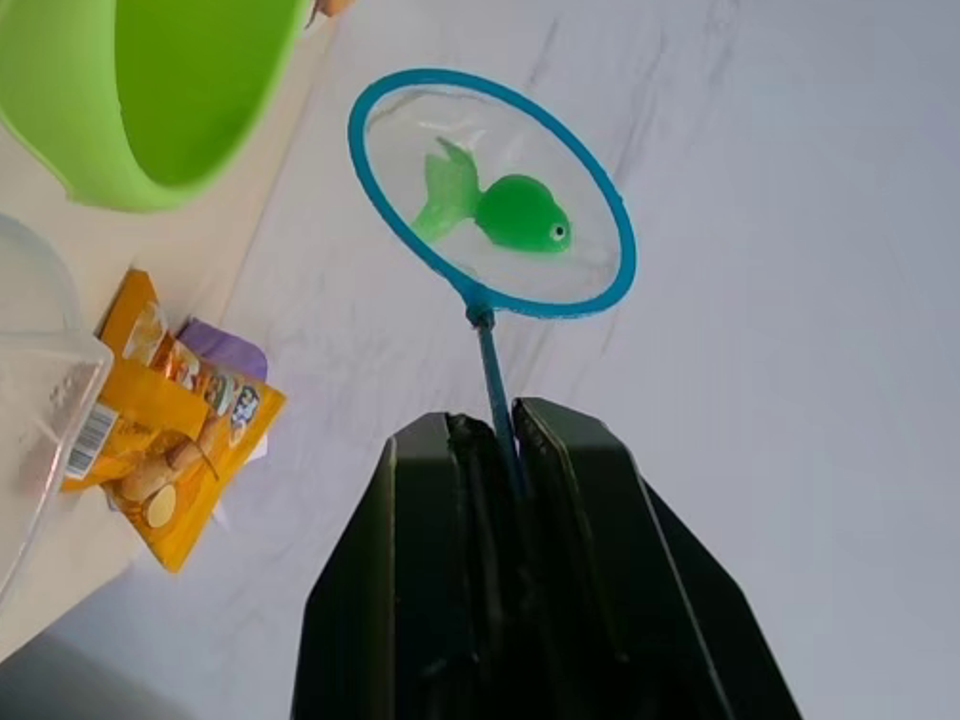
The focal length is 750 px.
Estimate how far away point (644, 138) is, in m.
0.593
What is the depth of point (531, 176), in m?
0.185
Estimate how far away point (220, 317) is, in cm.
66.5
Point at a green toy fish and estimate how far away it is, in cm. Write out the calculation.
Pixel: (520, 214)
Edge pixels: (429, 188), (566, 220)
Size in the image = √((566 - 429)² + (220 - 188)²) = 141 px
Physical size ≈ 3.4 cm
Depth = focal length × physical size / size in the image = 750 × 3.4 / 141 = 18.1 cm
